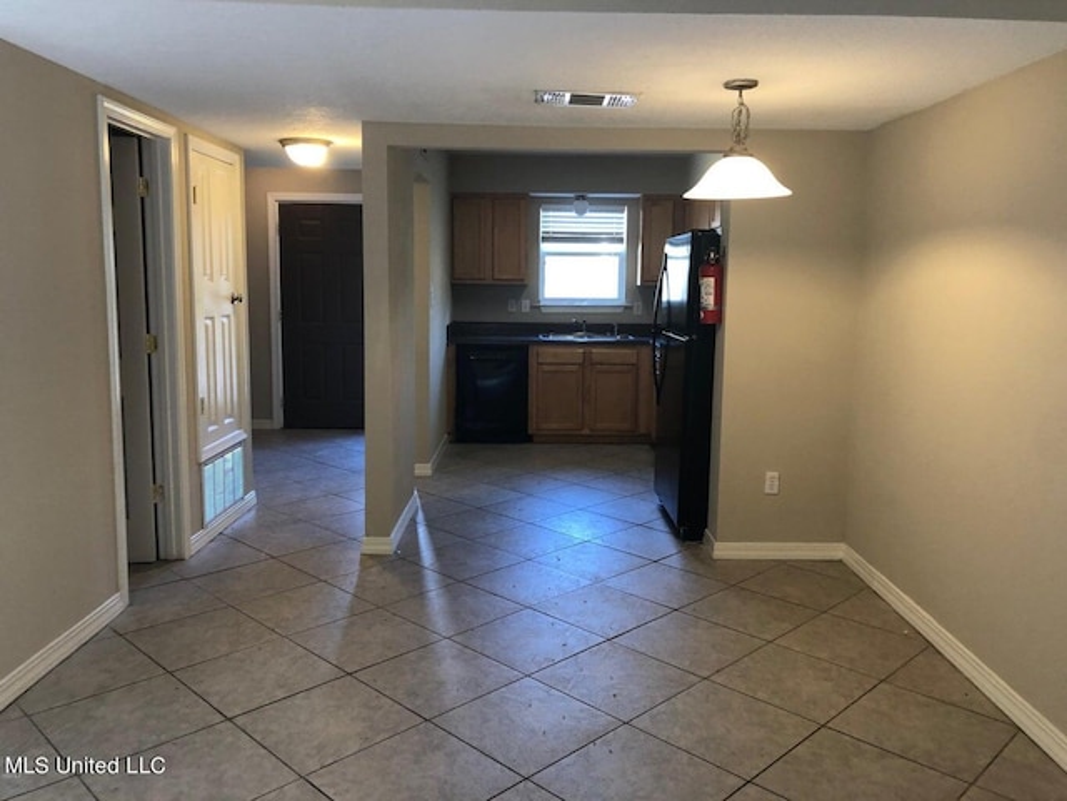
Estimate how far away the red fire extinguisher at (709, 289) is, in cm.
419.9
